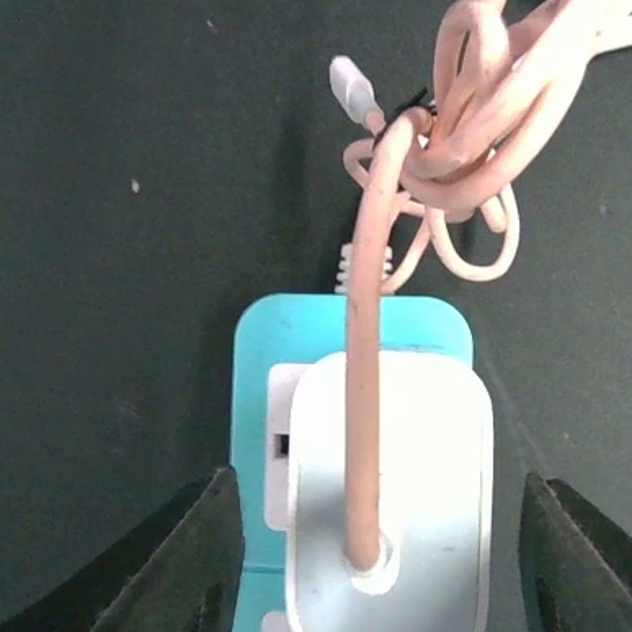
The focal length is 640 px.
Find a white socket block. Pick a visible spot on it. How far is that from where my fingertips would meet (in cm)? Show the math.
Where the fingertips would meet: at (382, 512), depth: about 9.6 cm
White socket block: at (412, 619), depth: about 8.5 cm
Forward = object depth - fingertip depth = 8.5 - 9.6 = -1.1 cm
Right of the fingertips: about 0.4 cm
Down from the fingertips: about 1.1 cm
Distance = sqrt(forward^2 + right^2 + down^2) = sqrt((-1.1)^2 + 0.4^2 + 1.1^2) = 1.6 cm
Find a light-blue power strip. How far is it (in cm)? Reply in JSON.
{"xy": [288, 327], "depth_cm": 13.0}
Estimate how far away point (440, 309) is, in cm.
12.8
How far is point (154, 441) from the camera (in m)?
0.16
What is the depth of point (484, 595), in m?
0.09
